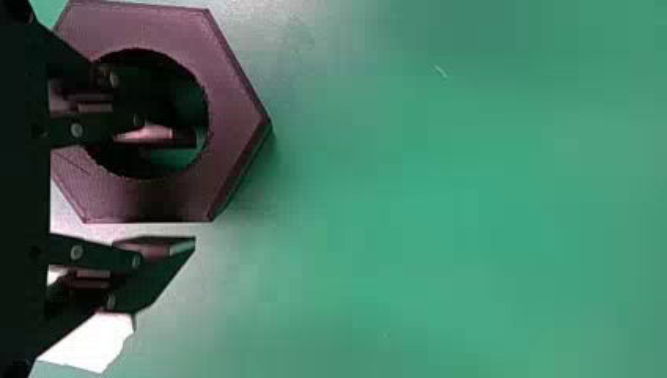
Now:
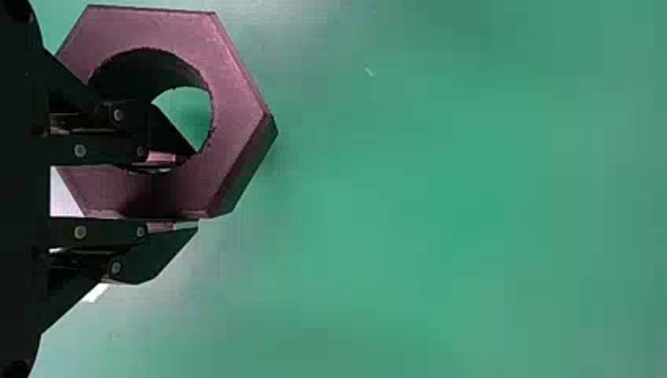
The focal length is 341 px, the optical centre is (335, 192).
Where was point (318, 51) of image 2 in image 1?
[376, 49]
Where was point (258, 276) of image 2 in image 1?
[304, 328]
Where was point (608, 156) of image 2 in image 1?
out of view
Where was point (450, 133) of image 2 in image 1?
[541, 144]
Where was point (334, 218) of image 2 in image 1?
[397, 254]
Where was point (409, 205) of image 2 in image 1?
[491, 237]
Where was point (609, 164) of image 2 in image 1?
out of view
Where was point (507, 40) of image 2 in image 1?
[611, 25]
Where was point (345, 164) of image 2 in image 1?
[410, 187]
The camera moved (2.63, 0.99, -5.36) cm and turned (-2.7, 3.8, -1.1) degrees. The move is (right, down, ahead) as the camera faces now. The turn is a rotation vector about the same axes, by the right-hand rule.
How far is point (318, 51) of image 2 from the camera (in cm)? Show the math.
In image 1: (376, 49)
Lens distortion: small
Without the rotation = (376, 49) rotated by (2.7, -3.8, 1.1) degrees = (357, 31)
Parallax in x = 357 - 318 = 39 px
Pixels from centre = 357 - 335 = 22 px
Depth = (focal length * move right - pixels from centre * move ahead) / parallax = (341 * 2.63 - 22 * (-5.36)) / 39 = (896.83 - (-117.92)) / 39 = 1014.75 / 39 = 26.0 cm
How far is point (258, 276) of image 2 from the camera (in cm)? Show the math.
In image 1: (304, 328)
Lens distortion: small
Without the rotation = (304, 328) rotated by (2.7, -3.8, 1.1) degrees = (279, 310)
Parallax in y = 310 - 276 = 34 px
Pixels from centre = 310 - 192 = 118 px
Depth = (focal length * move down - pixels from centre * move ahead) / parallax = (341 * 0.99 - 118 * (-5.36)) / 34 = (337.59 - (-632.48)) / 34 = 970.07 / 34 = 28.5 cm
